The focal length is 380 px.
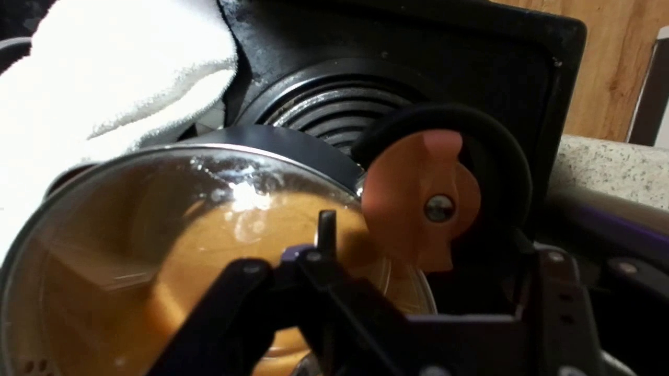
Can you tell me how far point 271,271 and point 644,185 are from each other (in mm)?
441

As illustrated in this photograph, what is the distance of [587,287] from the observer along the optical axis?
112 mm

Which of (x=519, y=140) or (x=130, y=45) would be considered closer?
(x=130, y=45)

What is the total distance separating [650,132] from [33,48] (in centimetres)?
156.8

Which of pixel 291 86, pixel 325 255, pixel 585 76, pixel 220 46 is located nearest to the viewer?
pixel 325 255

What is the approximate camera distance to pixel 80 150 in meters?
0.24

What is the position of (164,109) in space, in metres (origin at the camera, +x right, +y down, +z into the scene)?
(-0.118, -0.054, 0.260)

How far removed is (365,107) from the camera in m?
0.30

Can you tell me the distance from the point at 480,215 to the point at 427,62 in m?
0.19

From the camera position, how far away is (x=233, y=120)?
310mm

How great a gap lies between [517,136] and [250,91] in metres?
0.23

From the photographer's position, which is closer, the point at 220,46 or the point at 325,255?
the point at 325,255

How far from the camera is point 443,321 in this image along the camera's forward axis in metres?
0.10

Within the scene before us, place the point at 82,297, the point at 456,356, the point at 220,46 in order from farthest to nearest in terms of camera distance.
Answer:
the point at 220,46, the point at 82,297, the point at 456,356

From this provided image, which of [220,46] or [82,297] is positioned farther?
[220,46]

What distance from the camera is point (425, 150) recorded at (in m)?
0.15

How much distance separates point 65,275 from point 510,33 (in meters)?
0.36

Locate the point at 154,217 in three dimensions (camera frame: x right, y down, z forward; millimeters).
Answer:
(-123, 19, 259)

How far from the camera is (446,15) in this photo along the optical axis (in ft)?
0.98

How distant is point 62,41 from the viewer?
244mm

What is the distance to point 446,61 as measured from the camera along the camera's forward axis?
310 millimetres

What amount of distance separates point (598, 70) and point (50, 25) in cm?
149.0

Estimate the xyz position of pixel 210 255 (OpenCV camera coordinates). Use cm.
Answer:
(-9.4, 4.9, 28.2)
